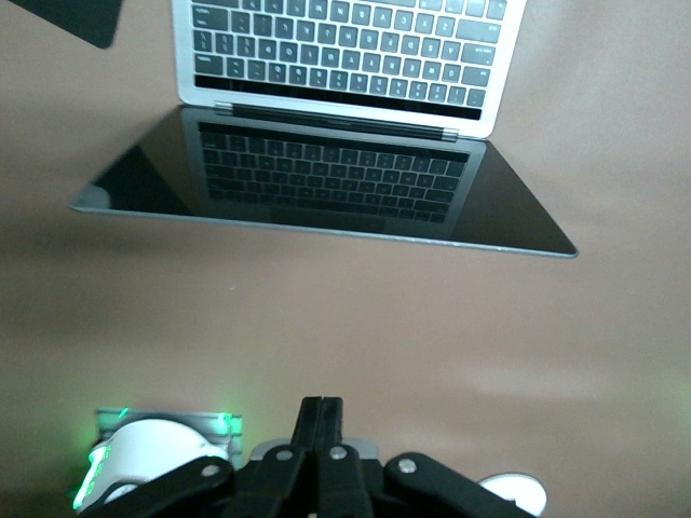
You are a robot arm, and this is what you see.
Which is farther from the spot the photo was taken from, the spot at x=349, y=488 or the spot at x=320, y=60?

spot at x=320, y=60

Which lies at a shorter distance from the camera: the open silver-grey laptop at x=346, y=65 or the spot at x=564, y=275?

open silver-grey laptop at x=346, y=65

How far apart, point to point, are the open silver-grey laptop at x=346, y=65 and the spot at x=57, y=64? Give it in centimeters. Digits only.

26.0

